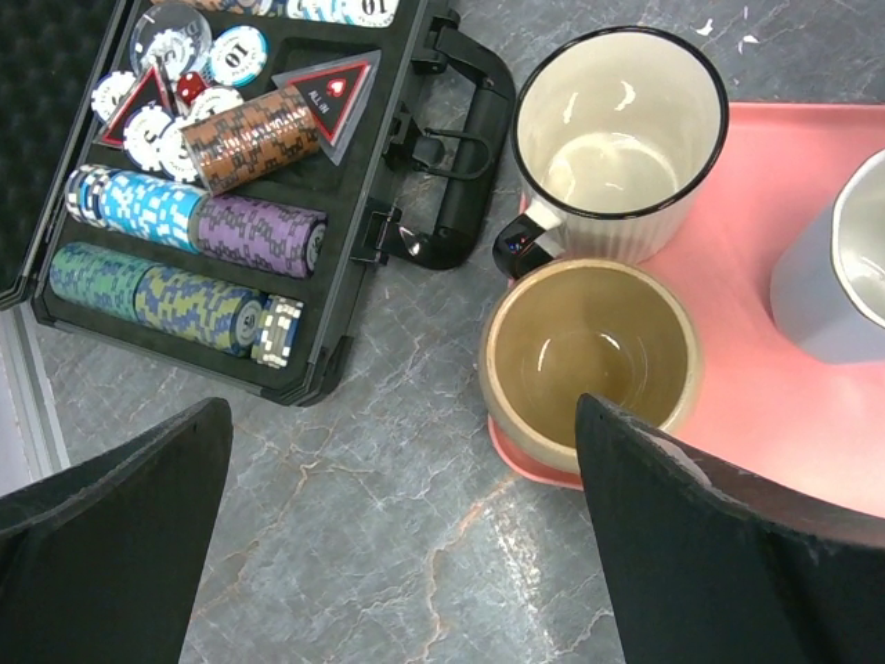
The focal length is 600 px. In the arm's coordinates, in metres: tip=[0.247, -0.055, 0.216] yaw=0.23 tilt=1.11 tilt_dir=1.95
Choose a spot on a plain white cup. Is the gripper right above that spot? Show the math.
Plain white cup: at (620, 121)
Spot straight below the gripper: (507, 434)
Gap right in the image: about 0.073 m
Gap up in the image: about 0.166 m
Image right, in the arm's axes = (cos(yaw), sin(yaw)) = (cos(0.23), sin(0.23)) = (0.974, 0.228)
Image up, in the arm's axes = (-sin(yaw), cos(yaw)) = (-0.228, 0.974)
Move = gap right * image right + gap up * image up = 0.073 * (0.974, 0.228) + 0.166 * (-0.228, 0.974) = (0.033, 0.178) m
Target = tip + move = (0.247, -0.055) + (0.033, 0.178) = (0.280, 0.123) m
Length of the move = sqrt(0.033^2 + 0.178^2) = 0.181 m
Lined up (within 0.02 m)? 0.181 >= 0.02, so no
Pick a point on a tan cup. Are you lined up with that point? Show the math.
Tan cup: at (587, 332)
Spot straight below the gripper: (507, 434)
Gap right in the image: about 0.047 m
Gap up in the image: about 0.055 m
Image right, in the arm's axes = (cos(yaw), sin(yaw)) = (cos(0.23), sin(0.23)) = (0.974, 0.228)
Image up, in the arm's axes = (-sin(yaw), cos(yaw)) = (-0.228, 0.974)
Move = gap right * image right + gap up * image up = 0.047 * (0.974, 0.228) + 0.055 * (-0.228, 0.974) = (0.033, 0.064) m
Target = tip + move = (0.247, -0.055) + (0.033, 0.064) = (0.280, 0.009) m
Length of the move = sqrt(0.033^2 + 0.064^2) = 0.072 m
Lined up (within 0.02 m)? 0.072 >= 0.02, so no
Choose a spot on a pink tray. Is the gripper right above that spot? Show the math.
Pink tray: at (864, 435)
Spot straight below the gripper: (507, 434)
Gap right in the image: about 0.177 m
Gap up in the image: about -0.004 m
Image right, in the arm's axes = (cos(yaw), sin(yaw)) = (cos(0.23), sin(0.23)) = (0.974, 0.228)
Image up, in the arm's axes = (-sin(yaw), cos(yaw)) = (-0.228, 0.974)
Move = gap right * image right + gap up * image up = 0.177 * (0.974, 0.228) + (-0.004) * (-0.228, 0.974) = (0.173, 0.036) m
Target = tip + move = (0.247, -0.055) + (0.173, 0.036) = (0.420, -0.019) m
Length of the move = sqrt(0.173^2 + 0.036^2) = 0.177 m
Lined up (within 0.02 m)? 0.177 >= 0.02, so no
